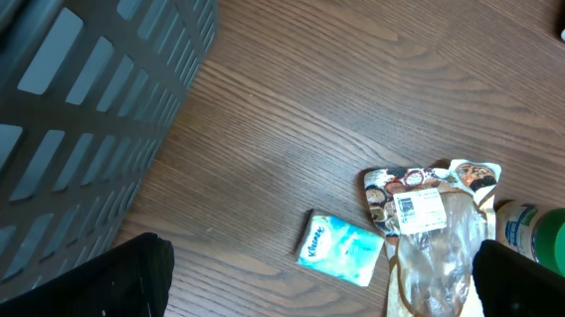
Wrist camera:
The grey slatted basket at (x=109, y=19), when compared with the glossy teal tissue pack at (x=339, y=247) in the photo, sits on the left.
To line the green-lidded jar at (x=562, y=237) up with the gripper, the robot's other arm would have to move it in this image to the left.
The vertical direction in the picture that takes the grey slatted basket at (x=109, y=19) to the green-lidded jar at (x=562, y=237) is down.
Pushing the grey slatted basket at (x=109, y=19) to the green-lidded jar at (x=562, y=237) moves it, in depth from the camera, farther
